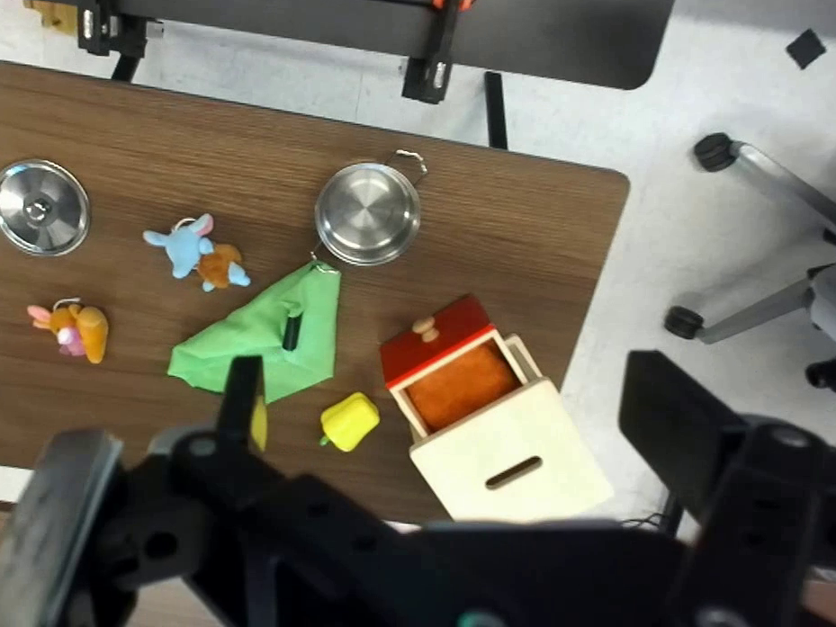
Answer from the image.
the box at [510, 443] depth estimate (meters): 0.610
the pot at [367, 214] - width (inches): 4.0
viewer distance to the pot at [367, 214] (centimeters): 65.4
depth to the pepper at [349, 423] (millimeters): 719
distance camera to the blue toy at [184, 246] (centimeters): 64.3
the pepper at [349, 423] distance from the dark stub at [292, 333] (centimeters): 13.0
